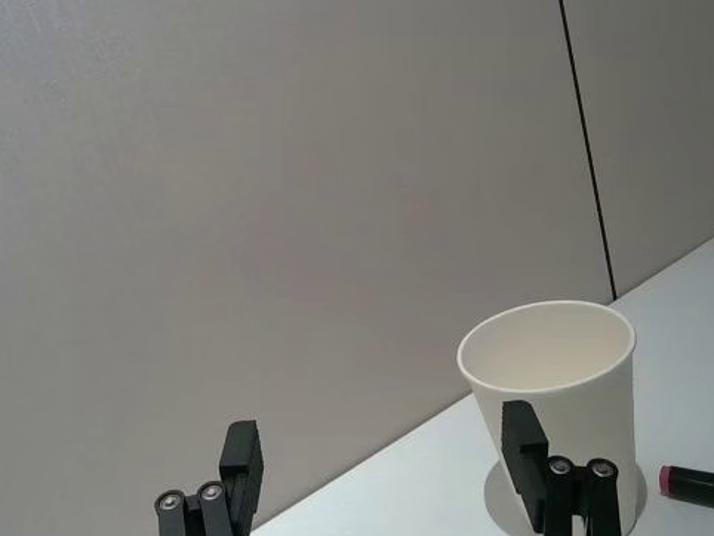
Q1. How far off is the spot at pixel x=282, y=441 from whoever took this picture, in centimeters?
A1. about 40.6 centimeters

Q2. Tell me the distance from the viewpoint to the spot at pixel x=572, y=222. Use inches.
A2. about 19.2 inches

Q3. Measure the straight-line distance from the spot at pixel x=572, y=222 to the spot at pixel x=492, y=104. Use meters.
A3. about 0.130 meters

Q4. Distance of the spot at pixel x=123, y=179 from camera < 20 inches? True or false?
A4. true

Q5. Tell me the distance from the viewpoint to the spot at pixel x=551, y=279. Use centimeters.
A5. about 48.9 centimeters

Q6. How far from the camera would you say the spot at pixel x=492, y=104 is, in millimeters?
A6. about 428 millimeters

